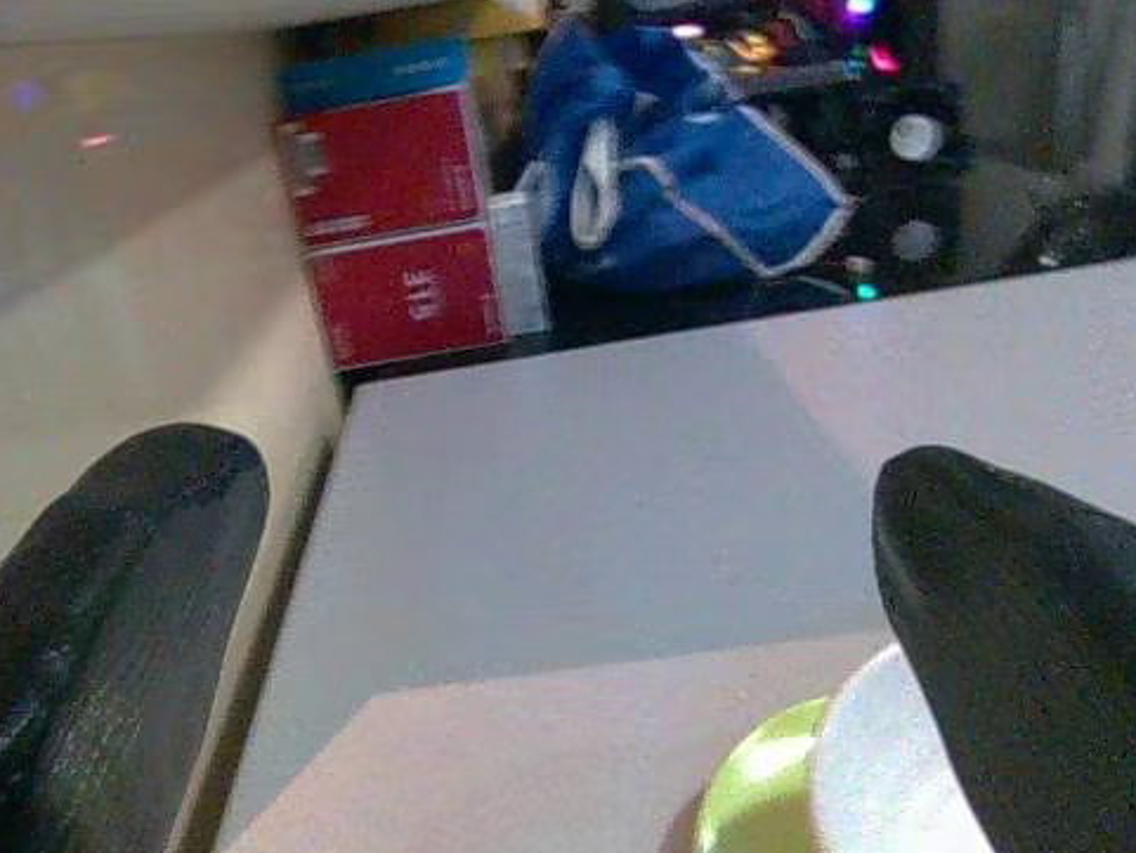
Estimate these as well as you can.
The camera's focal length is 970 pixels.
**Question:** Would you mind estimating how wide the blue bag is? Write numbers in words.
**Answer:** ten inches

**Question:** Give the depth of the blue bag relative to the camera. Write numbers in words.
**Answer:** thirty-one inches

